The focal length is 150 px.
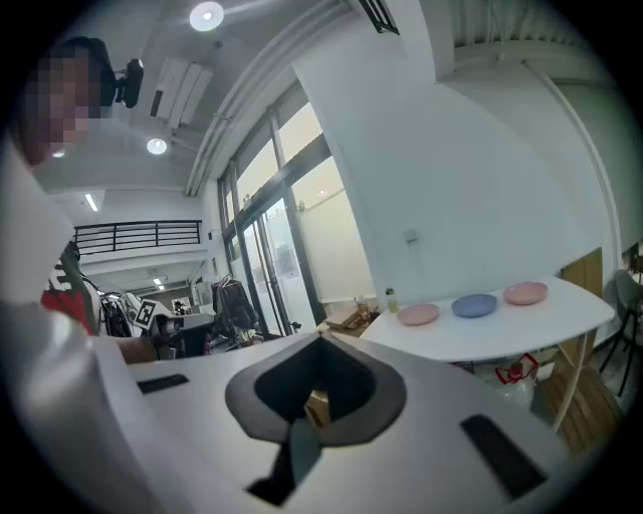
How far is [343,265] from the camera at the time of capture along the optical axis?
1.684 meters

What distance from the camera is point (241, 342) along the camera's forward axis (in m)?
2.384

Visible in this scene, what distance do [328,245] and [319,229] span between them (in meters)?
0.228

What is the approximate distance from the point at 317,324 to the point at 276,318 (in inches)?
35.41

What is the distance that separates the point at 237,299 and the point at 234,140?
365.3 cm

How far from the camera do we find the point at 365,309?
3.216 ft

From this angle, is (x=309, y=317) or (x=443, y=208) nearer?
(x=443, y=208)

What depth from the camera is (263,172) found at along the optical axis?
248.3cm

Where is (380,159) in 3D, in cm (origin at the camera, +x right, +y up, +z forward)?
(44.9, 77.5, 103.0)

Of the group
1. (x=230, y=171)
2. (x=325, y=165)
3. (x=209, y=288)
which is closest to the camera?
(x=325, y=165)

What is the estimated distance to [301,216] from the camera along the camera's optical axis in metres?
1.997

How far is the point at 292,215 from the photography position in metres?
2.010

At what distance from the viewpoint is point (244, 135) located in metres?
2.762

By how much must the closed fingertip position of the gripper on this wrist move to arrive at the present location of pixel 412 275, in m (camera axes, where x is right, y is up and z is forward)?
(0.649, -0.077, 0.890)

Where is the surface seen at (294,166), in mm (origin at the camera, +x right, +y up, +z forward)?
(-377, 1223, 1832)

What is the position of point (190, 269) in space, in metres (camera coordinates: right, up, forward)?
(-5.242, -0.475, 4.867)

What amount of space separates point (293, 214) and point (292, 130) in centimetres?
144.3

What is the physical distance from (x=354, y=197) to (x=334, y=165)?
0.787 m

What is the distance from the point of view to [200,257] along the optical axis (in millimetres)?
3982

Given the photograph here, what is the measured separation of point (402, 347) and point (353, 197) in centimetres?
109.2

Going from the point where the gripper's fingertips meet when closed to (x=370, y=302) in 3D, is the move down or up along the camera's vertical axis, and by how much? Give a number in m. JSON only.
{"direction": "down", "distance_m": 0.424}

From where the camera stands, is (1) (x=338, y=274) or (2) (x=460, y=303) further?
(1) (x=338, y=274)

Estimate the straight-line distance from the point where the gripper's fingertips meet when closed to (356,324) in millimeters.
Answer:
1018

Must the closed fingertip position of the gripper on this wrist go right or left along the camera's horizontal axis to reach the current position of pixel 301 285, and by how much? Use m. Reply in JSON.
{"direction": "left", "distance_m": 0.284}

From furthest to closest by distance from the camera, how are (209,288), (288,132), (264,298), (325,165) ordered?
1. (209,288)
2. (264,298)
3. (288,132)
4. (325,165)

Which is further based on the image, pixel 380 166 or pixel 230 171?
pixel 230 171

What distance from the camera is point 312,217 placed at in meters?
1.888
